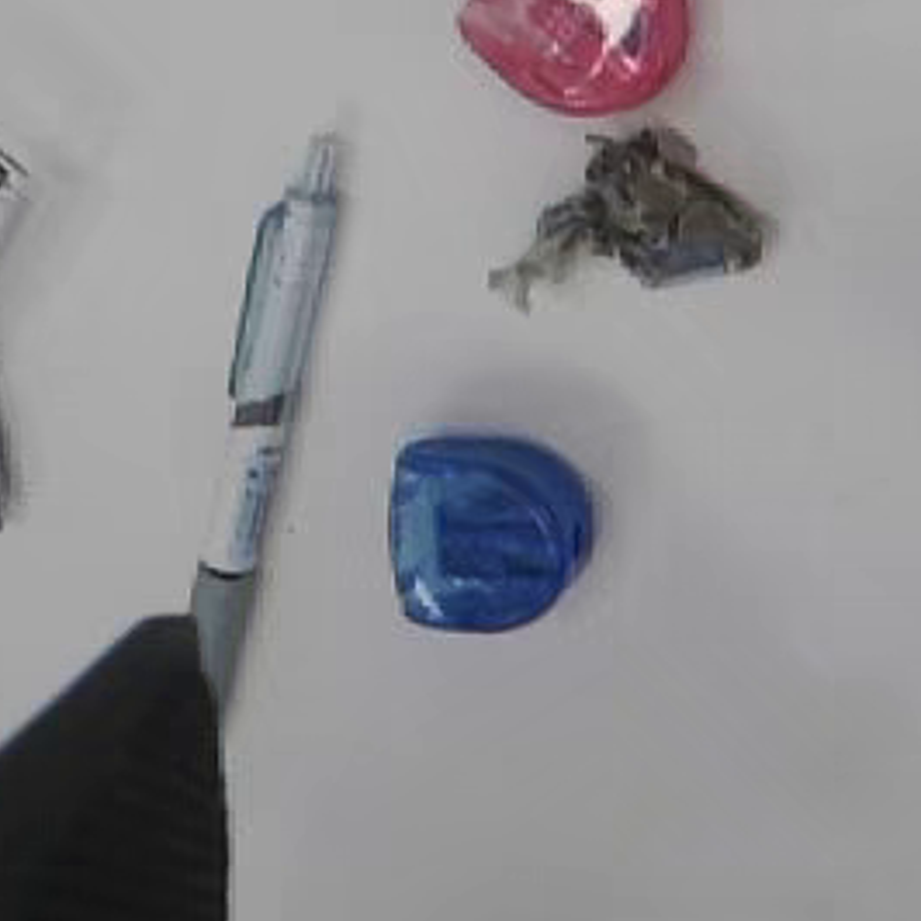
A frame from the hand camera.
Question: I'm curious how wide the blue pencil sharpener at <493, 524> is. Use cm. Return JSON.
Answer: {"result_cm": 4.0}

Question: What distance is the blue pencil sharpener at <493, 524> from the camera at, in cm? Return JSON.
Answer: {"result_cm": 33.8}

